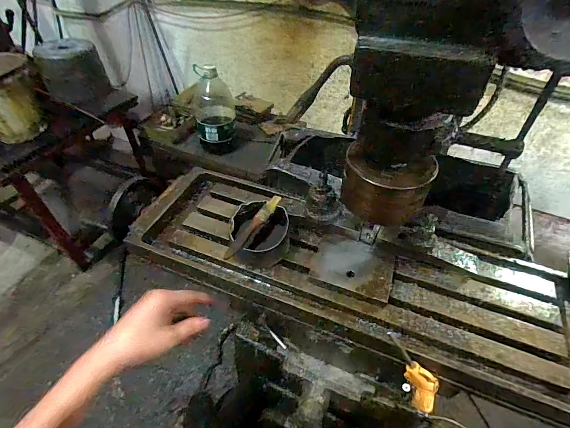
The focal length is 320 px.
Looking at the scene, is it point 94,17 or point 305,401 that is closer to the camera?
point 305,401

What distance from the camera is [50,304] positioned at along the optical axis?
144.3 cm

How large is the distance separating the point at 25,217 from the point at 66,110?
0.794m

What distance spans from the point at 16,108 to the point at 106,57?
3.246 ft

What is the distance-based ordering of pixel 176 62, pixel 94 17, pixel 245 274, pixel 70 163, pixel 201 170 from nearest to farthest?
pixel 245 274 < pixel 201 170 < pixel 70 163 < pixel 94 17 < pixel 176 62

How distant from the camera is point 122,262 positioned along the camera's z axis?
158.6cm

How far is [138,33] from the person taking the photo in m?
1.846

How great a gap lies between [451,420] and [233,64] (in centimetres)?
194.0

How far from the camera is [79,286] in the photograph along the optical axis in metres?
1.539

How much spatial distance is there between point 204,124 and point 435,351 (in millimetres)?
1239

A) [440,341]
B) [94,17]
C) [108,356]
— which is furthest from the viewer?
[94,17]

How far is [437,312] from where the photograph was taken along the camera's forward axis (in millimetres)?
491

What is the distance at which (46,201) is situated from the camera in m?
1.434

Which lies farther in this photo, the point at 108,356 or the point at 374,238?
the point at 374,238

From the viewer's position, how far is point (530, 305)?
0.509 m

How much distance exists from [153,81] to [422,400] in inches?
85.63

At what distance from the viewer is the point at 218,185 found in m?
0.701

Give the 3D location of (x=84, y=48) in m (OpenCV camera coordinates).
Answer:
(-0.831, -0.686, 1.324)

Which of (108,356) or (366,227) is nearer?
(108,356)

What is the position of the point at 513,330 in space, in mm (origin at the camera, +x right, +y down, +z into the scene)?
(339, 172, 475)

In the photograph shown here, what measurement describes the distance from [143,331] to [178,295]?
0.054 metres

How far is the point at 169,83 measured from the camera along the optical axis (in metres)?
2.071

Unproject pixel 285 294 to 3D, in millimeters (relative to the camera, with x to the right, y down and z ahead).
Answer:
(0, 131, 523)
